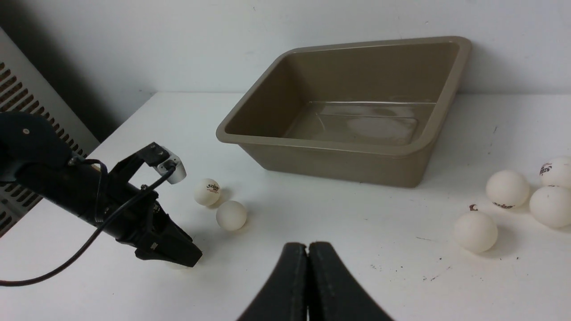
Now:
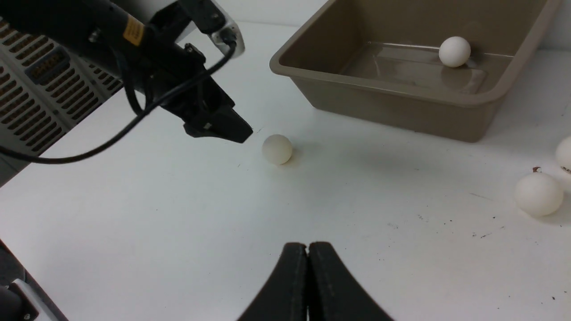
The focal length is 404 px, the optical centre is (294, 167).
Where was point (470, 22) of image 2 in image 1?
[396, 77]
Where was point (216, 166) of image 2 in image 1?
hidden
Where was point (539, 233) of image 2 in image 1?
[482, 269]
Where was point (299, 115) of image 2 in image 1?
[251, 178]
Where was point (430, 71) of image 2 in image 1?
[368, 123]
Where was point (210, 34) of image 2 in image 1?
moved
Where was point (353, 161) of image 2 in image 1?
[305, 218]
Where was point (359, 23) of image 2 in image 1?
[298, 86]
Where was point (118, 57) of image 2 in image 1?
moved
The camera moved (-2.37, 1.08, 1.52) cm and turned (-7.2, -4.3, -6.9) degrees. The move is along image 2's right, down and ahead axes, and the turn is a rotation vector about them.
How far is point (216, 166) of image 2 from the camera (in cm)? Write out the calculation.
In image 1: hidden, so can't triangulate
Estimated depth ≈ 57.8 cm
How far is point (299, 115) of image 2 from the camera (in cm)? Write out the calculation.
In image 1: (251, 178)
Lens distortion: small
Corrected for the turn = (251, 178) rotated by (7.2, 4.3, 6.9) degrees = (283, 124)
Disparity in x = 283 - 299 = -16 px
Pixels from centre = 283 - 294 = -11 px
Depth = (focal length * move right - pixels from centre * move ahead) / disparity = (404 * (-2.37) - (-11) * 1.52) / (-16) = (-957.48 - (-16.72)) / (-16) = -940.76 / (-16) = 58.8 cm
